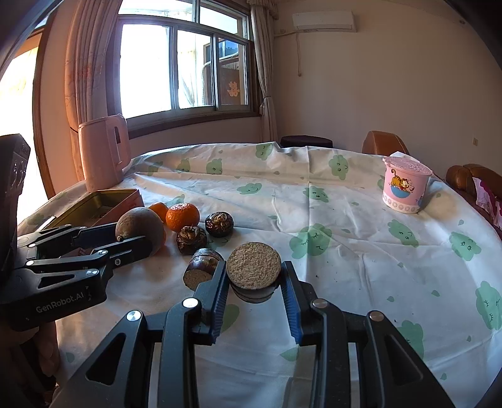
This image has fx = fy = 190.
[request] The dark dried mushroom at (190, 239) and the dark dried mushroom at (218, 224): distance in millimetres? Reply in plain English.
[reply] Looks like 41 millimetres.
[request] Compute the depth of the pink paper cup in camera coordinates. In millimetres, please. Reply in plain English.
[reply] Its depth is about 243 millimetres.
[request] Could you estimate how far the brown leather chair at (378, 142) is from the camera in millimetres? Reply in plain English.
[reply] Depth: 1043 millimetres.
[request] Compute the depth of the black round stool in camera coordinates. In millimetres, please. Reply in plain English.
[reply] Maybe 1918 millimetres.
